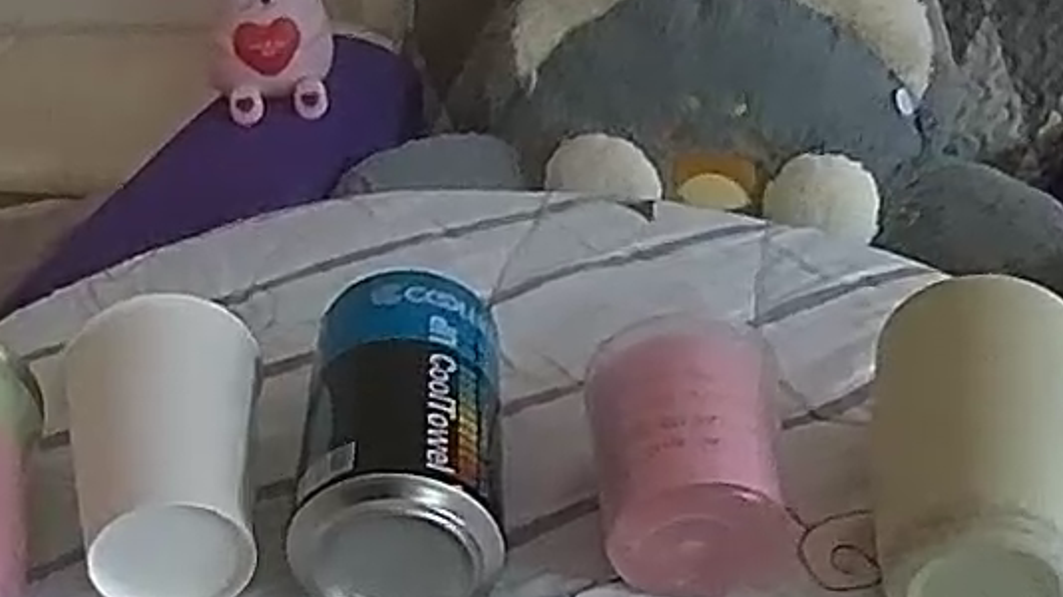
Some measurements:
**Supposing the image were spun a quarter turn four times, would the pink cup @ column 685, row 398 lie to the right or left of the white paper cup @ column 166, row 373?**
right

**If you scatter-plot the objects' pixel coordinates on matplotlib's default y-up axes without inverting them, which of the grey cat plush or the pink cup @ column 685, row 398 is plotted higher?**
the pink cup

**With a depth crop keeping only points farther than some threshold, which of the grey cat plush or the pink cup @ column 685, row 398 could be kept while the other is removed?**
the grey cat plush

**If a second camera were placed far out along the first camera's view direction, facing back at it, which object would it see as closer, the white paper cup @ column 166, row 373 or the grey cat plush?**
the grey cat plush

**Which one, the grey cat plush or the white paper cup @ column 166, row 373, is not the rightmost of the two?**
the white paper cup

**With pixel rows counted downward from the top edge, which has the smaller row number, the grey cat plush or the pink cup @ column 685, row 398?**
the grey cat plush

